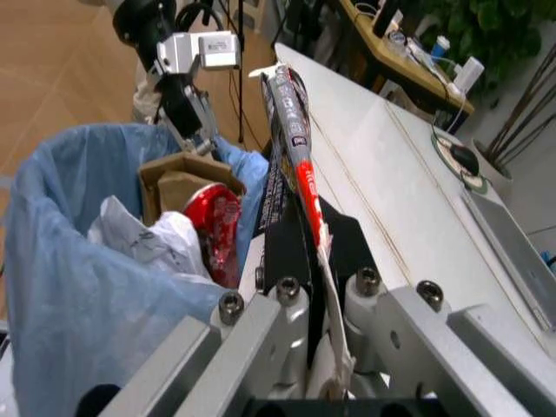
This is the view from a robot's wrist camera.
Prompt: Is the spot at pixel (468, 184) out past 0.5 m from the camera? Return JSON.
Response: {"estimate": true}

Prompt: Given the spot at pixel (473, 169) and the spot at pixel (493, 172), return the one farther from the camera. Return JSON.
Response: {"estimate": "spot at pixel (493, 172)"}

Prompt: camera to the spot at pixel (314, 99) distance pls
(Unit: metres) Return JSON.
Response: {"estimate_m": 0.695}

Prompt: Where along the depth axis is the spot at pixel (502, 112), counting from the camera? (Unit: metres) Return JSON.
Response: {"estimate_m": 2.564}

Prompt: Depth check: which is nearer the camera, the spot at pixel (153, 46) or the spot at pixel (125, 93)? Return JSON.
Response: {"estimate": "spot at pixel (153, 46)"}

